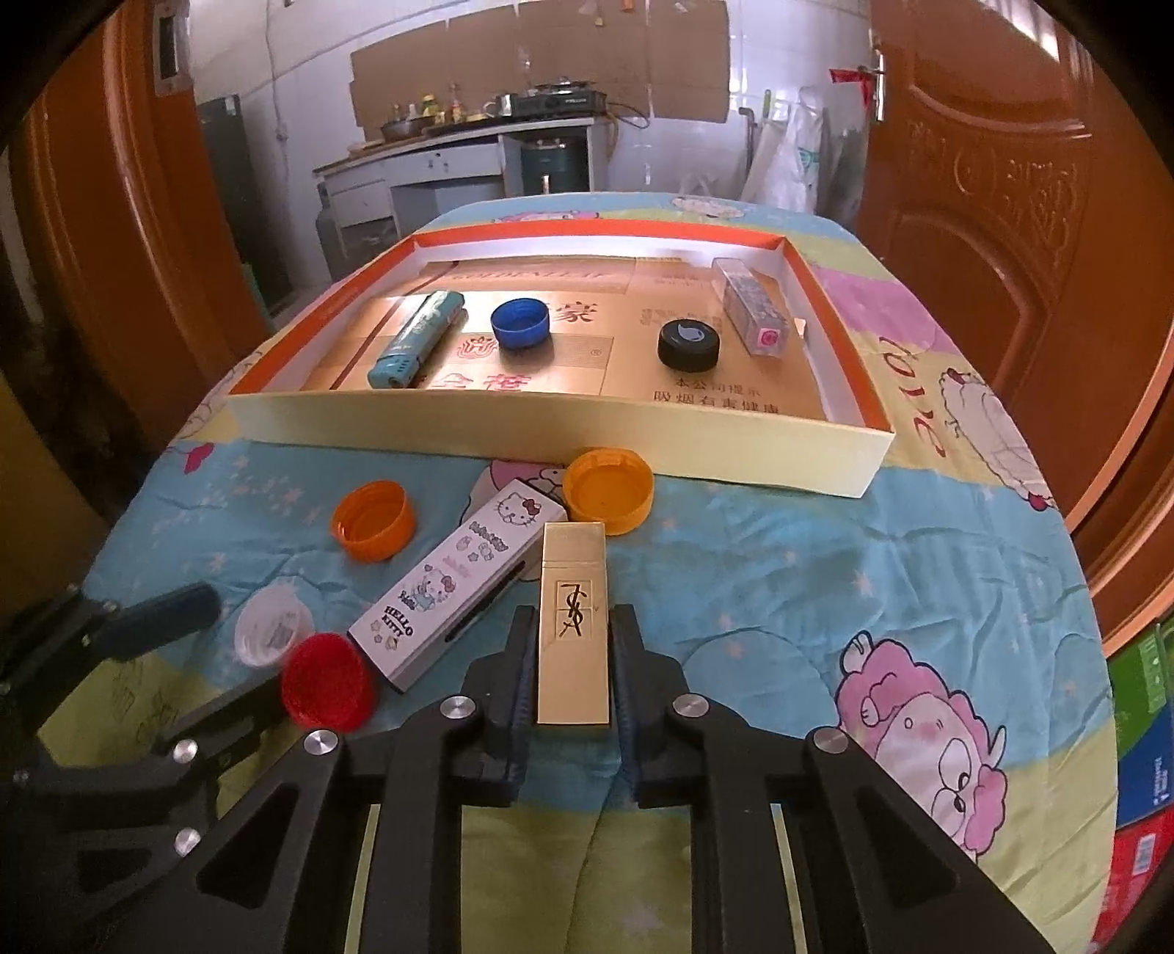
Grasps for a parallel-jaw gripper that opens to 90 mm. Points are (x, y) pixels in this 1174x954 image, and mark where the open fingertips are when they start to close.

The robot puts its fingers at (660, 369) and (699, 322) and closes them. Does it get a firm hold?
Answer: Yes

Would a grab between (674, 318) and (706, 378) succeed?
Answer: Yes

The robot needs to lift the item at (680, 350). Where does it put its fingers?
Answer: [[637, 340], [740, 352]]

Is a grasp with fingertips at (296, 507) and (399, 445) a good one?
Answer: No

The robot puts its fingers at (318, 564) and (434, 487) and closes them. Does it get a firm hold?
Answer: Yes

